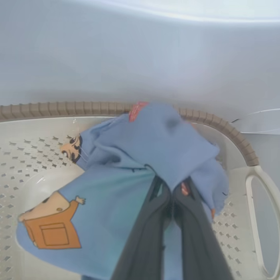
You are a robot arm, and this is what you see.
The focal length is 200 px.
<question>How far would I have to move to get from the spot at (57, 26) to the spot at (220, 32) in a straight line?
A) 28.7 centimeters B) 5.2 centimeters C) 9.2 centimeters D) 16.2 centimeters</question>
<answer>C</answer>
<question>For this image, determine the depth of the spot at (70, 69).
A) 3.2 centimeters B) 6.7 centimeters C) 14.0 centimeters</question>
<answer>C</answer>
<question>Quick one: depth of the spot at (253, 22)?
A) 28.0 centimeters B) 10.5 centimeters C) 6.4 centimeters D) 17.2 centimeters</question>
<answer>B</answer>
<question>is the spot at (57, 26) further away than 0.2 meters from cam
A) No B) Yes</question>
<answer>A</answer>
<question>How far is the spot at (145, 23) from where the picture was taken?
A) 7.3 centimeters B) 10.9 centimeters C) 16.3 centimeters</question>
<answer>B</answer>
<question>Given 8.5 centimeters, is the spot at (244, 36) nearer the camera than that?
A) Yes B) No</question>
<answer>B</answer>
